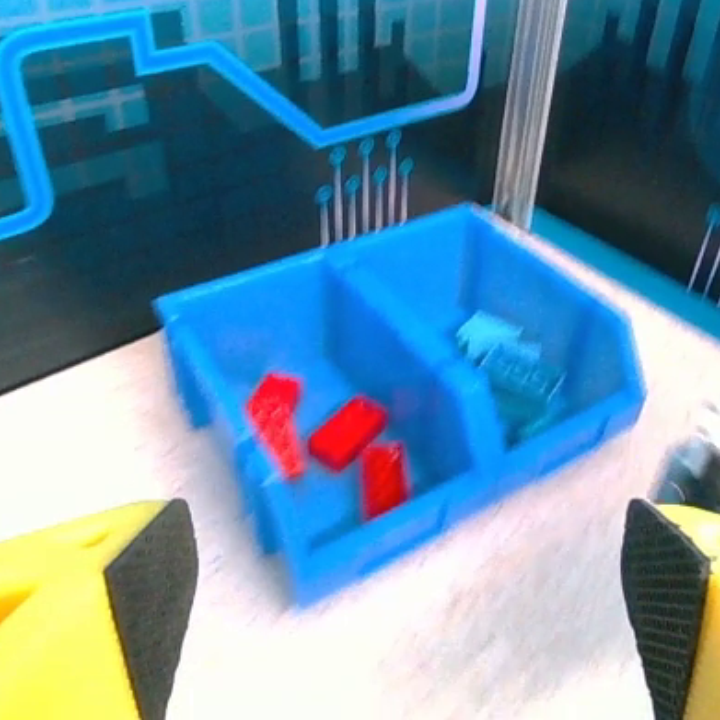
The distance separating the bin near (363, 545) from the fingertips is 37.5 cm.
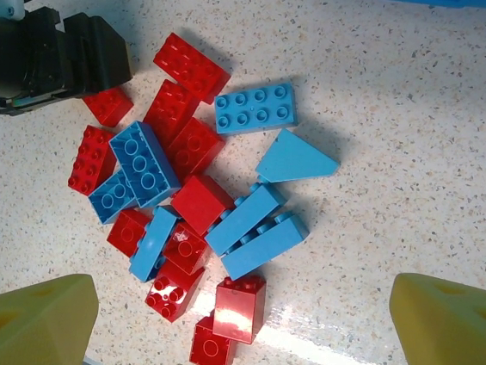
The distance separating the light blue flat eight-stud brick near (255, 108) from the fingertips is 19.2 cm.
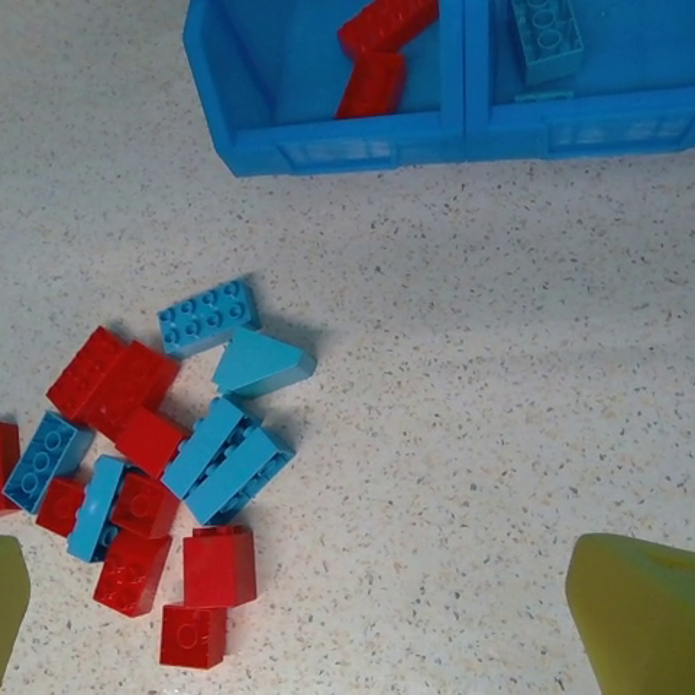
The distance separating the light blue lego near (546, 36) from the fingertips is 37.0 cm.
